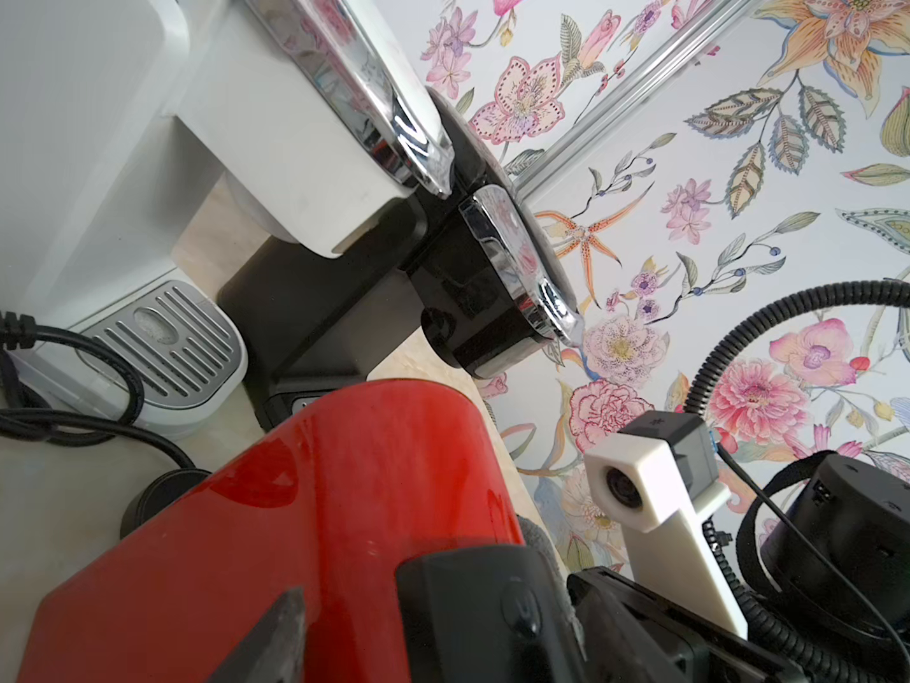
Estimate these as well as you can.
- Is the white machine at pixel (47, 131) less than 51 centimetres from the gripper's fingertips?
(a) No (b) Yes
- (b)
